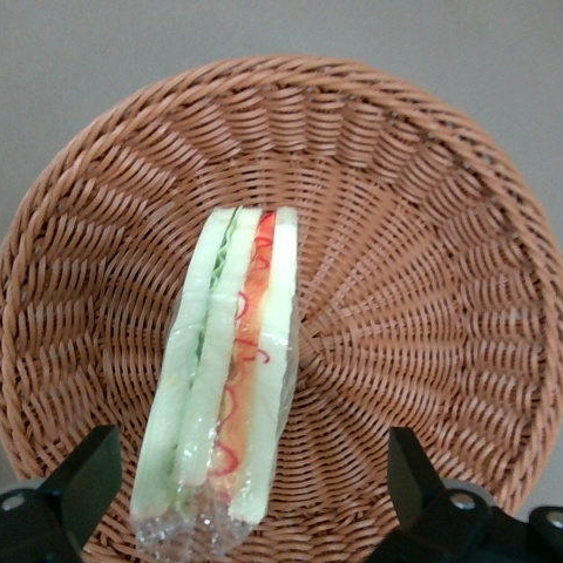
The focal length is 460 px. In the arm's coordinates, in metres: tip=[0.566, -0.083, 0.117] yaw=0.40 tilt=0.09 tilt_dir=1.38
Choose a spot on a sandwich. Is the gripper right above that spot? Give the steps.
Sandwich: pixel (223, 374)
Going straight down, the gripper lands at: (258, 429)
Error right in the picture ≈ -0.013 m
Error up in the picture ≈ 0.018 m
Picture right, in the arm's axes = (cos(yaw), sin(yaw)) = (cos(0.40), sin(0.40)) = (0.921, 0.389)
Picture up, in the arm's axes = (-sin(yaw), cos(yaw)) = (-0.389, 0.921)
Move = error right × picture right + error up × picture up = -0.013 × (0.921, 0.389) + 0.018 × (-0.389, 0.921) = (-0.019, 0.012) m
Target = tip + move = (0.566, -0.083) + (-0.019, 0.012) = (0.547, -0.071) m
Length of the move = √((-0.019)² + 0.012²) = 0.022 m
Lined up (within 0.02 m)? 0.022 ≥ 0.02, so no
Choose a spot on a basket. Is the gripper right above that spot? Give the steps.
Basket: pixel (429, 257)
Going straight down, the gripper lands at: (258, 429)
Error right in the picture ≈ 0.099 m
Error up in the picture ≈ 0.060 m
Picture right, in the arm's axes = (cos(yaw), sin(yaw)) = (cos(0.40), sin(0.40)) = (0.921, 0.389)
Picture up, in the arm's axes = (-sin(yaw), cos(yaw)) = (-0.389, 0.921)
Move = error right × picture right + error up × picture up = 0.099 × (0.921, 0.389) + 0.060 × (-0.389, 0.921) = (0.068, 0.094) m
Target = tip + move = (0.566, -0.083) + (0.068, 0.094) = (0.634, 0.011) m
Length of the move = √(0.068² + 0.094²) = 0.116 m
Lined up (within 0.02 m)? 0.116 ≥ 0.02, so no
